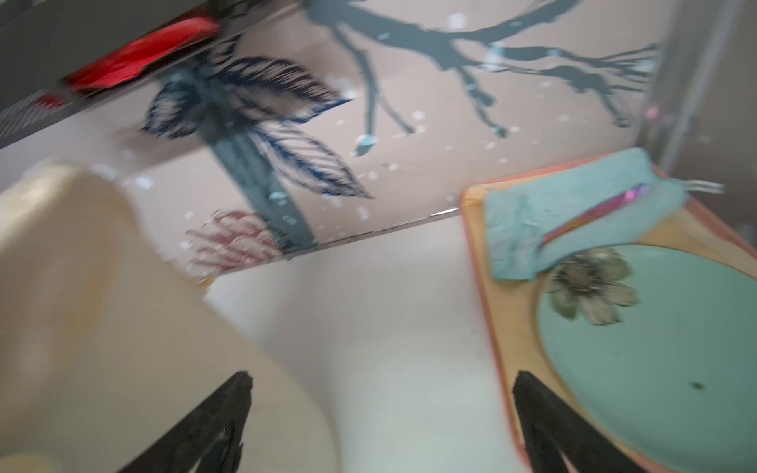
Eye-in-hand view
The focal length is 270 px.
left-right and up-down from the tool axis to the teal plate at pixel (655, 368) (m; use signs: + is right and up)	(0.24, -0.11)
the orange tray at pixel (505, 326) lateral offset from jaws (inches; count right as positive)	5
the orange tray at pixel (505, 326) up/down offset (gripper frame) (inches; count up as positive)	-5
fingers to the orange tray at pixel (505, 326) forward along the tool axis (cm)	16
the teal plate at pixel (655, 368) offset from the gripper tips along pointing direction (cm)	10
